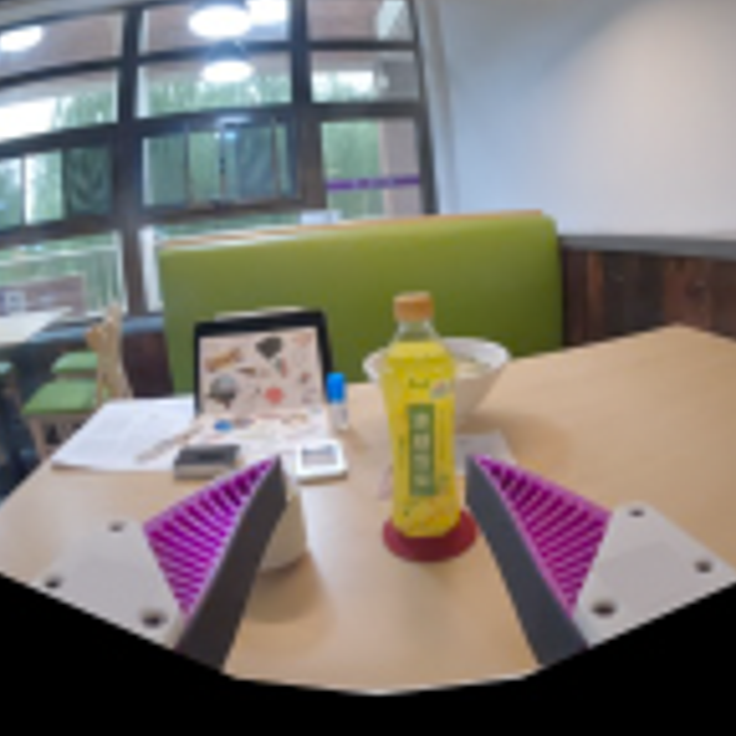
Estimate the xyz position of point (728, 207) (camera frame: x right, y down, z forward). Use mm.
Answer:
(1031, -401, 892)

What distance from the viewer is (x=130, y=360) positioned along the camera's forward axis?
8.830 feet

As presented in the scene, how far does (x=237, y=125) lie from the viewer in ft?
8.965

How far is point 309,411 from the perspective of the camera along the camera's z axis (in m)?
0.744

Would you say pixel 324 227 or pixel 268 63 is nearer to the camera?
pixel 324 227

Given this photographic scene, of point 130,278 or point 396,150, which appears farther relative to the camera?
point 396,150

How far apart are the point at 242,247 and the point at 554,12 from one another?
1674 mm

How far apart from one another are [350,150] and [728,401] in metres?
3.083

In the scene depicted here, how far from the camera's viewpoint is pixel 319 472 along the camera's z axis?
53.6 cm

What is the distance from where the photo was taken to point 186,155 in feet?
8.847

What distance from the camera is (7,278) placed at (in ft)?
8.109

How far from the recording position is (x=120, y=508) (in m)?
0.454

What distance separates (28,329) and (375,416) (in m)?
1.949

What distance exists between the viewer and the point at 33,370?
7.740ft

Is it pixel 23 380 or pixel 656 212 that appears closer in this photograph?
pixel 656 212

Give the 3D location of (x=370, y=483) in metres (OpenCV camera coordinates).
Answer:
(0.002, 0.137, 0.517)

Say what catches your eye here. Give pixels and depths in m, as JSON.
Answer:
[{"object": "yellow drink bottle", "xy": [421, 416], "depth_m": 0.344}, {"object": "red coaster", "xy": [426, 549], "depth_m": 0.378}, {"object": "wooden table", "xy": [702, 426], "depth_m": 0.481}]

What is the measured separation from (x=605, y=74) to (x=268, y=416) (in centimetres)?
163.9
